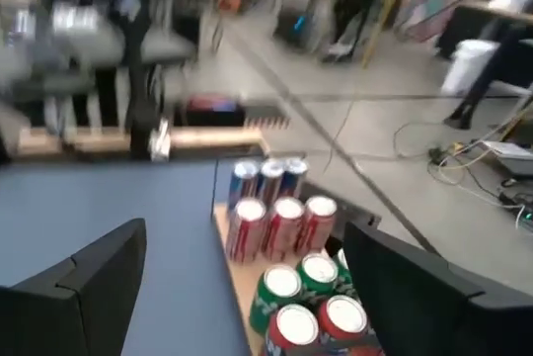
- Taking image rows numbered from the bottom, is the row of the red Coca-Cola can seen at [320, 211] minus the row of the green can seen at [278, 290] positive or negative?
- positive
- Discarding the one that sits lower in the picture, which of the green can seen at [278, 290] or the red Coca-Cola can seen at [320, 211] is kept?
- the red Coca-Cola can
